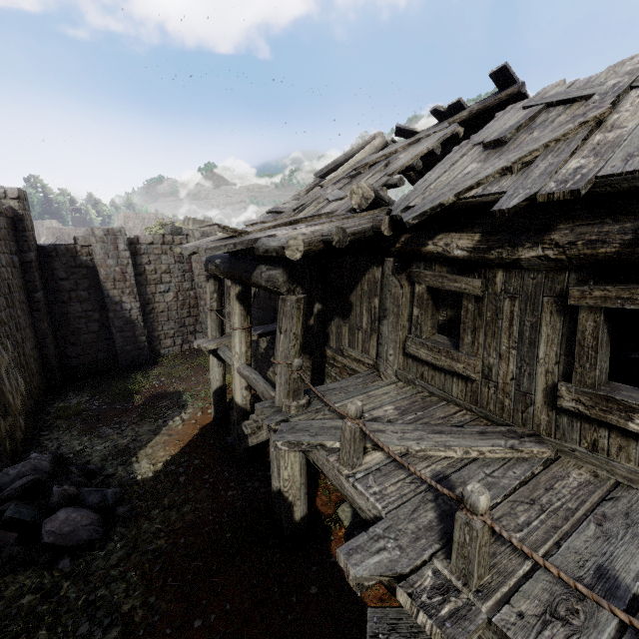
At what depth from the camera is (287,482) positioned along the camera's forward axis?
5230 mm

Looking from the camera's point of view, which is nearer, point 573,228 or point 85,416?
point 573,228

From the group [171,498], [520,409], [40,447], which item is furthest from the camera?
[40,447]

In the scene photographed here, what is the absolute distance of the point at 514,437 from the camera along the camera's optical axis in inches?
154

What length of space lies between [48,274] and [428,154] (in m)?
14.7

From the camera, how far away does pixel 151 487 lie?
7117 millimetres

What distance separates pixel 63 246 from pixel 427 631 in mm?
16433

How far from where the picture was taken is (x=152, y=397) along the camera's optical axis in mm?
11703

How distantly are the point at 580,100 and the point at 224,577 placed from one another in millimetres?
9123

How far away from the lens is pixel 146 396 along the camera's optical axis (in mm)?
11820

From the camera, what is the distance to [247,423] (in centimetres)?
647

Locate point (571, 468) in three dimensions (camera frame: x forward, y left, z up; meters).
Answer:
(3.59, -2.83, -1.68)

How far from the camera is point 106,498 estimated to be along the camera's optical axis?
21.5 feet

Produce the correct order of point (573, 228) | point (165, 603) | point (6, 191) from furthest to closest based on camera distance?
point (6, 191) > point (165, 603) > point (573, 228)

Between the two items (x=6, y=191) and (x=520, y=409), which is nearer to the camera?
(x=520, y=409)

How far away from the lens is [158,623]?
4.48 m

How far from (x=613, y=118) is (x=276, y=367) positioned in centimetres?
537

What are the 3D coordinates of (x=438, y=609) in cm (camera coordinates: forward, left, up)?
(232, -87, -210)

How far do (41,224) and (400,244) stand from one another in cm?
6898

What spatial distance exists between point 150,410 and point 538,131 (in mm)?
12219

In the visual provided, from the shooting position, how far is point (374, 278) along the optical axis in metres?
6.34

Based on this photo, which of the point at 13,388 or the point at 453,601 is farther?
the point at 13,388

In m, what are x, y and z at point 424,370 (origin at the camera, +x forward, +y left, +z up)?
(5.54, -1.82, -0.89)
